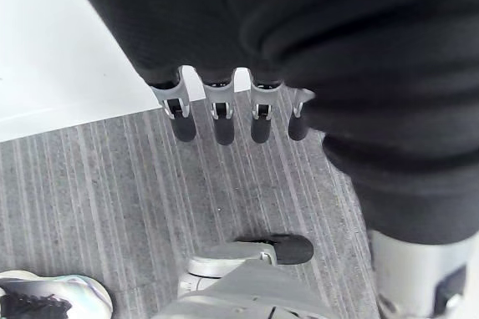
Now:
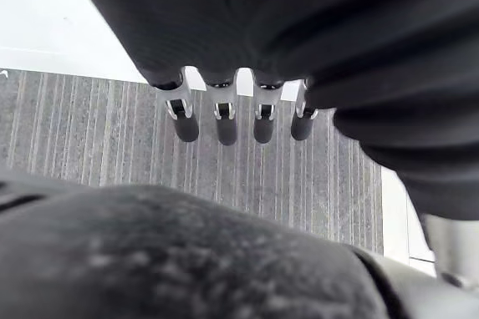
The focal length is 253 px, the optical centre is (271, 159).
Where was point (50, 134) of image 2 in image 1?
[36, 196]
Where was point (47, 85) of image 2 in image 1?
[20, 150]
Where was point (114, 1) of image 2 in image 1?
on the gripper
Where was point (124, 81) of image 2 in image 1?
[90, 122]
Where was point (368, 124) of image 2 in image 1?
on the gripper
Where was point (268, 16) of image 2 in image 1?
on the gripper
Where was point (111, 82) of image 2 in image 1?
[78, 127]
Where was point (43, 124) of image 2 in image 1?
[28, 189]
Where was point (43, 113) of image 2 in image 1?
[24, 178]
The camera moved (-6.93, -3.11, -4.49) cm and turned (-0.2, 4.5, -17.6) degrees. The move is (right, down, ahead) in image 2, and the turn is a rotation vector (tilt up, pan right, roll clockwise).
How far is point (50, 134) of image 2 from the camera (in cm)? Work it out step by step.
Match in image 1: (36, 196)
Lens distortion: small
Corrected for the turn = (36, 196) rotated by (0.2, -4.5, 17.6) degrees = (-4, 116)
Shift in x = -4 - 50 = -54 px
Pixels from centre = -4 - 271 = -275 px
Depth = (focal length * move right - pixels from centre * move ahead) / shift = (253 * (-6.93) - (-275) * (-4.49)) / (-54) = (-1753.29 - 1234.75) / (-54) = -2988.04 / (-54) = 55.3 cm
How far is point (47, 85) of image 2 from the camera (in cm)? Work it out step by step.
Match in image 1: (20, 150)
Lens distortion: small
Corrected for the turn = (20, 150) rotated by (0.2, -4.5, 17.6) degrees = (-6, 63)
Shift in x = -6 - 47 = -53 px
Pixels from centre = -6 - 271 = -277 px
Depth = (focal length * move right - pixels from centre * move ahead) / shift = (253 * (-6.93) - (-277) * (-4.49)) / (-53) = (-1753.29 - 1243.73) / (-53) = -2997.02 / (-53) = 56.5 cm
